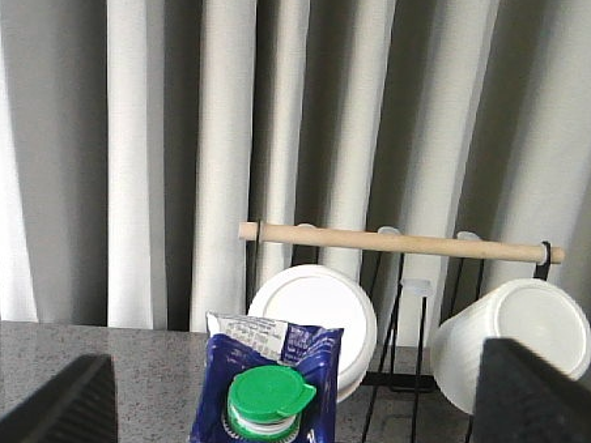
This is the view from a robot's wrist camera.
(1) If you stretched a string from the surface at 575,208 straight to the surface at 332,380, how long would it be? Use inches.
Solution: 16.8 in
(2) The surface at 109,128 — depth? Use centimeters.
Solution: 59.7 cm
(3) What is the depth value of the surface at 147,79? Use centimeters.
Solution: 57.3 cm
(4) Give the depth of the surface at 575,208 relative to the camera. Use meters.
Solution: 0.608 m
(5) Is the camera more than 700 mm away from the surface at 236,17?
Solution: no
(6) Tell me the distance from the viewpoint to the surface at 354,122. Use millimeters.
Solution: 573 mm
